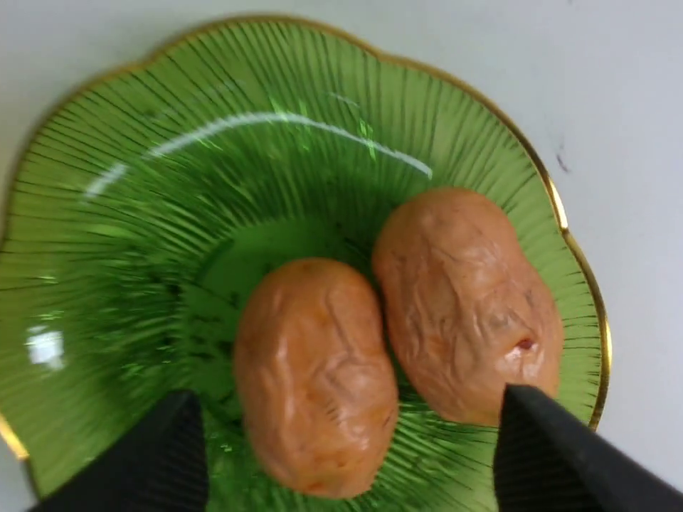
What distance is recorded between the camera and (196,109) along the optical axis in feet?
0.781

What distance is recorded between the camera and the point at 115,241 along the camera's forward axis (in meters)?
0.262

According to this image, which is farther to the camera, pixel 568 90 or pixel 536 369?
pixel 568 90

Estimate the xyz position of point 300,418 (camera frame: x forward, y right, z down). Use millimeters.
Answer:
(209, -13, 53)

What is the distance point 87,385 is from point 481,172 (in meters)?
0.183

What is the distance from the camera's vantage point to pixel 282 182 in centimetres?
25.4

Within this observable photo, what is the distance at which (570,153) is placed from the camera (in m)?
0.252

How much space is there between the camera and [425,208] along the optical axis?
8.10 inches

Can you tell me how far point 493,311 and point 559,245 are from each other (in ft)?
0.145

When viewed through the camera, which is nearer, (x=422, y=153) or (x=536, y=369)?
(x=536, y=369)

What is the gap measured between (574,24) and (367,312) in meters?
0.136

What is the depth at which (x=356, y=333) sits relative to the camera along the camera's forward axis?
0.691 ft

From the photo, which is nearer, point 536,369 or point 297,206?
point 536,369

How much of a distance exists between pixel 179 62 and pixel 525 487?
183 millimetres

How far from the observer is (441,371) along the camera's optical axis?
209 millimetres

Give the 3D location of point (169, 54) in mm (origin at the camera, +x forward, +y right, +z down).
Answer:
(225, -60, -70)

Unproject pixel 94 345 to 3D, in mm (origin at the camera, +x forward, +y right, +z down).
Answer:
(270, -104, 38)

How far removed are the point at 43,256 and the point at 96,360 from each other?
0.163ft

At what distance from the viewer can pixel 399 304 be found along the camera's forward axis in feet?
0.702

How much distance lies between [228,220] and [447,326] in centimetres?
10.6

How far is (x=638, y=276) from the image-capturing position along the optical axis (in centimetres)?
25.5
